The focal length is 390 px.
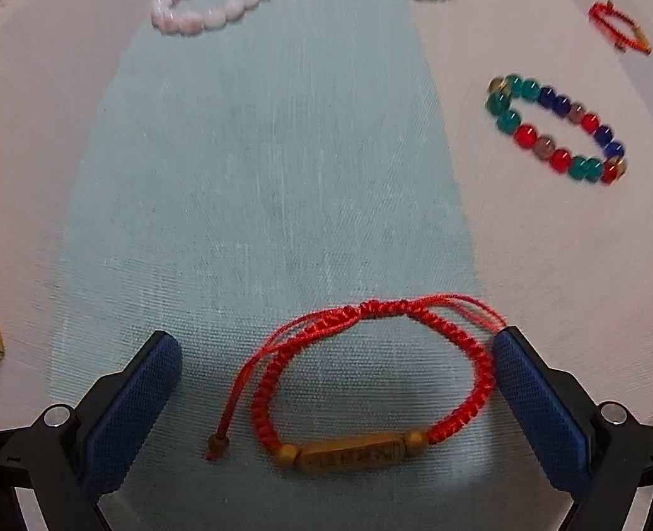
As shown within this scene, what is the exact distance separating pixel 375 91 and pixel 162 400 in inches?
5.42

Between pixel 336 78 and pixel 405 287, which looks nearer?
pixel 405 287

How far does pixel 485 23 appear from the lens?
0.173m

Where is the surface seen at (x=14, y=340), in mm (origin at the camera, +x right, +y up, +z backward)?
(-114, -31, -106)

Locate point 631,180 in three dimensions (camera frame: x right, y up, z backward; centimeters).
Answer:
(14.7, 3.7, -14.0)

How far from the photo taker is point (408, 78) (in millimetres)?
151

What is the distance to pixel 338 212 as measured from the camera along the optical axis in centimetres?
12.8

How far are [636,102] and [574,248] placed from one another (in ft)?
0.431

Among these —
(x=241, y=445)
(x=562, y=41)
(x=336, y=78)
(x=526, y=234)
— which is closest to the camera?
(x=241, y=445)

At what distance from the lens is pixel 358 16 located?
0.168 meters

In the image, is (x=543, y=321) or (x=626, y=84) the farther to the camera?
(x=626, y=84)

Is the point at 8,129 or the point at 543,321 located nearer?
the point at 543,321

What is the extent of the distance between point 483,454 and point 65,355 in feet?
0.451

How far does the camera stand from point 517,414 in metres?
0.091

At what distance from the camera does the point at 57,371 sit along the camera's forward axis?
0.343 feet

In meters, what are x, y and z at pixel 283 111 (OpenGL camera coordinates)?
(-0.017, 0.060, -0.142)

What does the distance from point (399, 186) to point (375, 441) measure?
8.4 cm

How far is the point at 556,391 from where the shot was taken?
0.247 ft

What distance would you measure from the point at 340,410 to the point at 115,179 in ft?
0.375

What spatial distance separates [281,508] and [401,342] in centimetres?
6.2

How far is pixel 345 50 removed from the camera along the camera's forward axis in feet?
0.513

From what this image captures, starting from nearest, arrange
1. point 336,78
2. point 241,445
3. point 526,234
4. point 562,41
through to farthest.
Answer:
point 241,445, point 526,234, point 336,78, point 562,41

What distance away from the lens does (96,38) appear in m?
0.162
